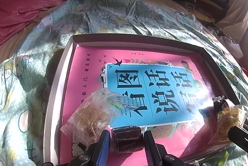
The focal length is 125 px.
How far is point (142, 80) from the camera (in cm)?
19.4
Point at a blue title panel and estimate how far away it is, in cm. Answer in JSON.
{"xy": [150, 92], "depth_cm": 18.4}
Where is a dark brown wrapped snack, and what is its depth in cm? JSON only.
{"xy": [127, 139], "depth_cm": 11.7}
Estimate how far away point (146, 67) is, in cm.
21.2
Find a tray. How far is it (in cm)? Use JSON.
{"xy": [53, 104], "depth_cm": 12.7}
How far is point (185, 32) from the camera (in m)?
0.38
